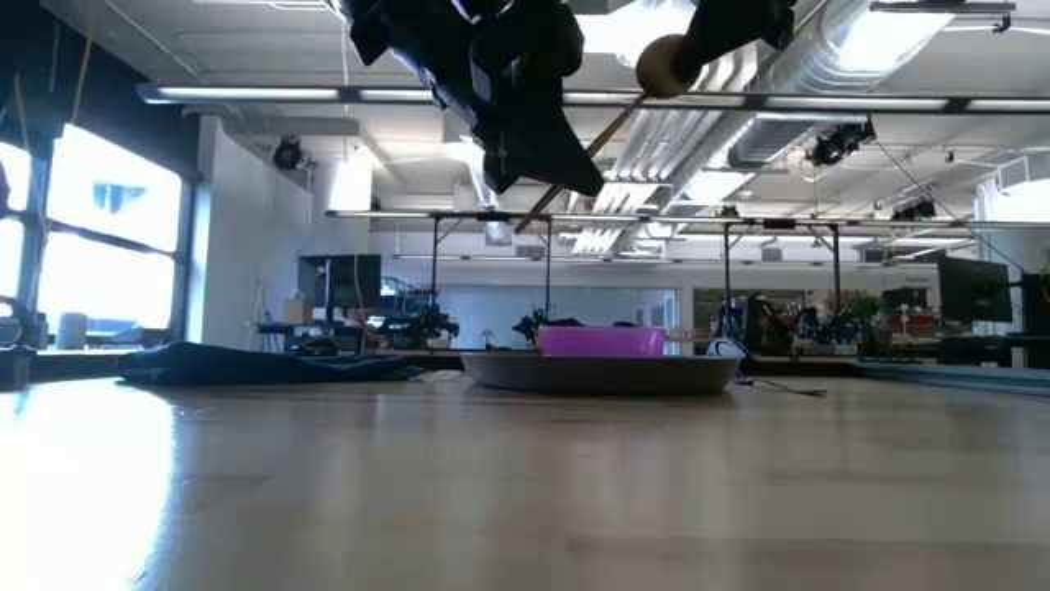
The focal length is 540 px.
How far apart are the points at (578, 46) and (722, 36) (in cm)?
10.6
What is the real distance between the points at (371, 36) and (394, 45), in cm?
1.9
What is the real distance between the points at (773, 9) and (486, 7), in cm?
23.0
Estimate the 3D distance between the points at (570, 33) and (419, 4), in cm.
11.1
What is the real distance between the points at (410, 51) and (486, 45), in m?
0.11
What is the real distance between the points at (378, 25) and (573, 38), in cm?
14.5
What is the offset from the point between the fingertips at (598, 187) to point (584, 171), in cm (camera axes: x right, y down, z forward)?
-1.0, -1.0, -0.8
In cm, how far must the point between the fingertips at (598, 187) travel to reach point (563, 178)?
2.7
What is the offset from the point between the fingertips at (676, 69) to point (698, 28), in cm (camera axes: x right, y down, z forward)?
1.0, -2.3, -2.0
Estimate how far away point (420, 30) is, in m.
0.38
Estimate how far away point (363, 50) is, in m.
0.41
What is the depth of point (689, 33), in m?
0.41
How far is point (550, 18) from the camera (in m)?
0.31
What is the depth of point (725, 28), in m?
0.39
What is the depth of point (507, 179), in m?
0.48
